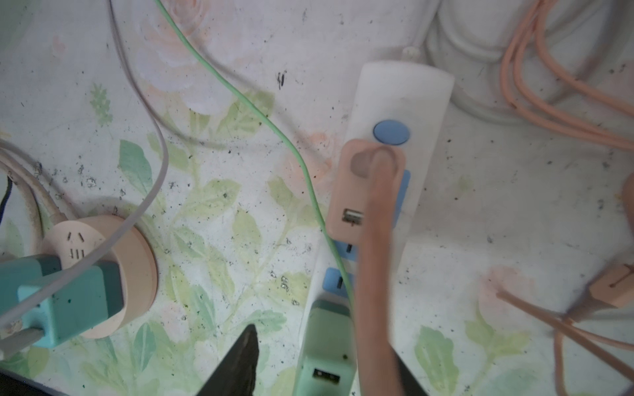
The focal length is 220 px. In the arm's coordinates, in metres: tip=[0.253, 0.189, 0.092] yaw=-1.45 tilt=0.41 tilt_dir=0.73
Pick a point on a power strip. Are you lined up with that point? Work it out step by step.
Power strip: pixel (405, 89)
Spot straight below the gripper: (327, 280)
Offset right in the picture ≈ 0.041 m
Offset up in the picture ≈ 0.108 m
Picture right, in the arm's axes = (cos(yaw), sin(yaw)) = (cos(-1.45), sin(-1.45)) = (0.121, -0.993)
Picture up, in the arm's axes = (-sin(yaw), cos(yaw)) = (0.993, 0.121)
Move = offset right · picture right + offset up · picture up = 0.041 · (0.121, -0.993) + 0.108 · (0.993, 0.121) = (0.112, -0.028) m
New position = tip + move = (0.253, 0.189) + (0.112, -0.028) = (0.365, 0.161) m
Length of the move = √(0.112² + (-0.028)²) = 0.115 m
Lined up (within 0.02 m)? 0.115 ≥ 0.02, so no
